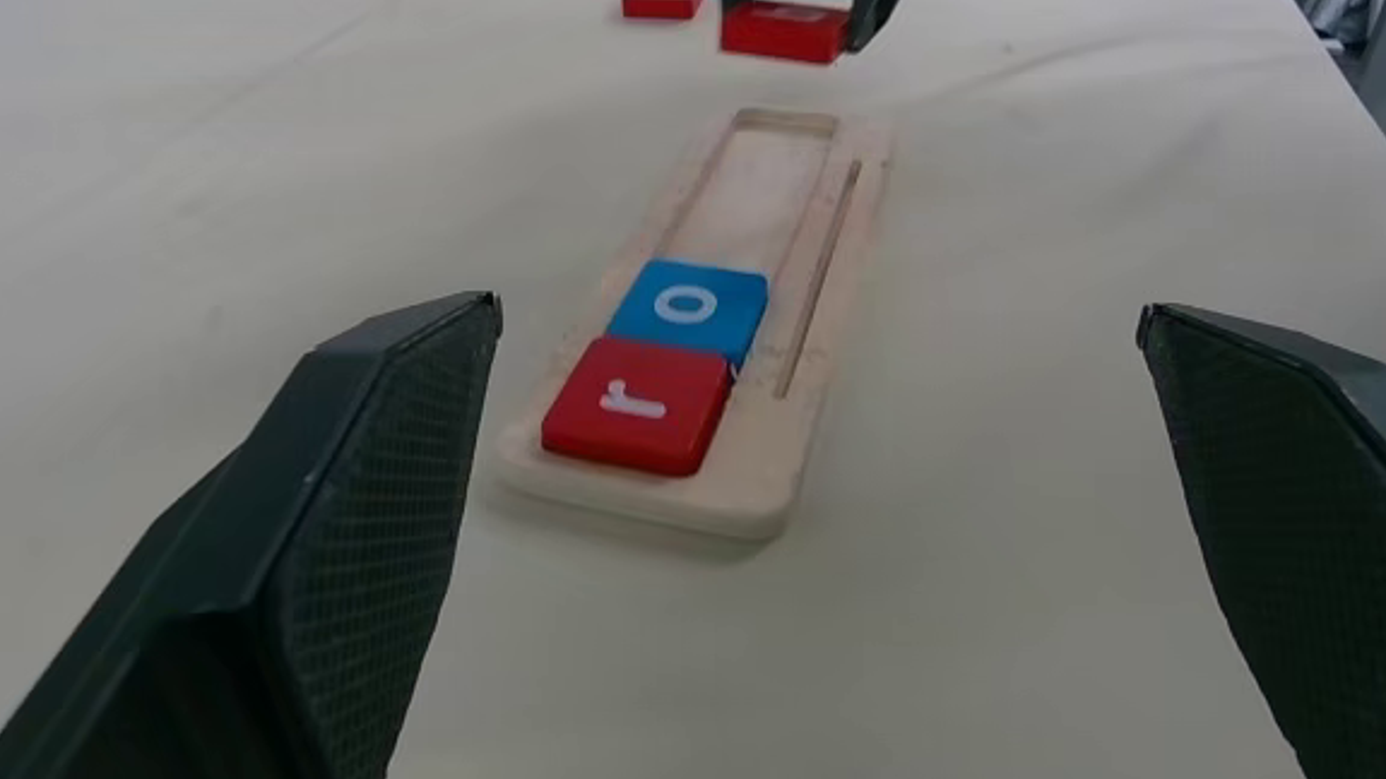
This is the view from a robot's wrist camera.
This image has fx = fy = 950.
Judging by the image, how wide do you think the blue block near column 684, row 304 is? -> 2.9 centimeters
With the gripper opened to 6 centimeters, will the red block near column 641, row 405 fit between the fingers? -> yes
camera to the red block near column 641, row 405 distance pls -> 17.8 centimeters
